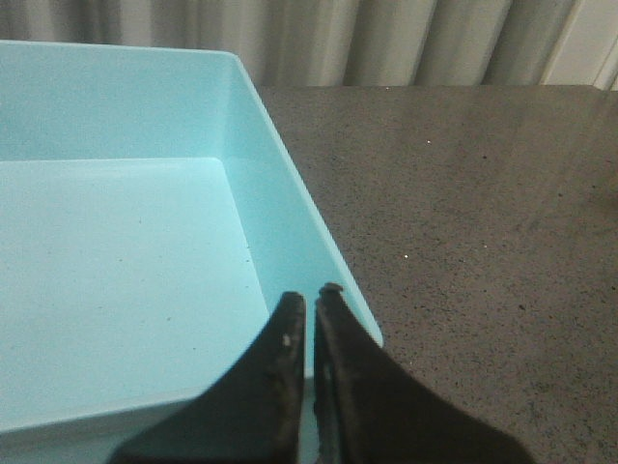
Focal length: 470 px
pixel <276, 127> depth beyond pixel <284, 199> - 256 millimetres
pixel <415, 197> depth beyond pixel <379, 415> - 395 millimetres
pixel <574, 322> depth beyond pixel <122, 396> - 105 millimetres
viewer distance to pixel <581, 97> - 779 millimetres
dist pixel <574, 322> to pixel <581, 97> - 559 millimetres
